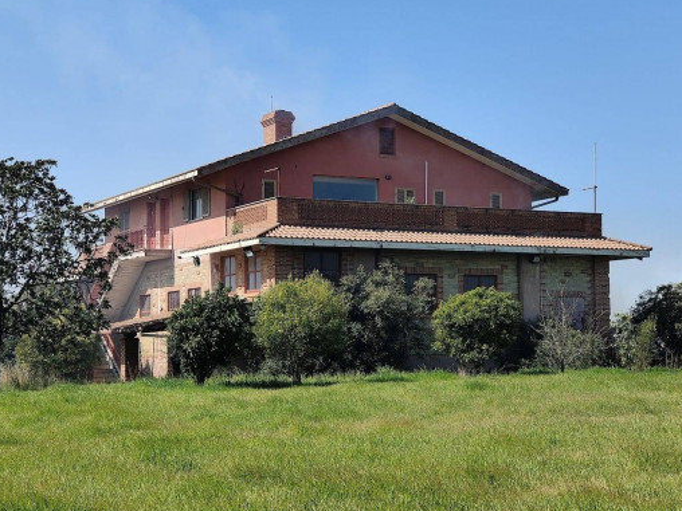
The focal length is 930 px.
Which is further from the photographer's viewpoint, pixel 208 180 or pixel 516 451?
pixel 208 180

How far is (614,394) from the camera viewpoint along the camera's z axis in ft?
52.1

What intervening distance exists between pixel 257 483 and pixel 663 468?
150 inches

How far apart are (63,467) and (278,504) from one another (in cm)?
291

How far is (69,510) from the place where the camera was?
7.25 metres

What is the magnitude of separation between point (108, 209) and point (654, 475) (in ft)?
108

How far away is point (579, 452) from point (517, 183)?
25.9m

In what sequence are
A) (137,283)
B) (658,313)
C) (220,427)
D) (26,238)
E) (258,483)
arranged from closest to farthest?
(258,483) < (220,427) < (26,238) < (658,313) < (137,283)

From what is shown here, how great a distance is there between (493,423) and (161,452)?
444cm

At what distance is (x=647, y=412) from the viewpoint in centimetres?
1369

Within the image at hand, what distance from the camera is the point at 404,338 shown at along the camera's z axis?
965 inches

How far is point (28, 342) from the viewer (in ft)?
92.6

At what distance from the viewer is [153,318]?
1153 inches

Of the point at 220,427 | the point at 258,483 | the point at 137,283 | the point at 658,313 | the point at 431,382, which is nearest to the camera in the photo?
the point at 258,483

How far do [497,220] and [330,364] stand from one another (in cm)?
871

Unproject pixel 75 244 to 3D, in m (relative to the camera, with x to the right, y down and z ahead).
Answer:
(-7.19, -0.29, 24.98)

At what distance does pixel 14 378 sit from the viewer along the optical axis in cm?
2419

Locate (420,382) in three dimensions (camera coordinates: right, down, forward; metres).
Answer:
(1.63, 2.60, 19.00)

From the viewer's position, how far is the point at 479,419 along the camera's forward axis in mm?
12578

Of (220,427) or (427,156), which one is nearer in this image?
(220,427)

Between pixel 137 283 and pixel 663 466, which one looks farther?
pixel 137 283

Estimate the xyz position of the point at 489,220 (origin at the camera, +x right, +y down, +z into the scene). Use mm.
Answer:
(4674, -1101, 29387)

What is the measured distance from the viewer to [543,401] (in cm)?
1469
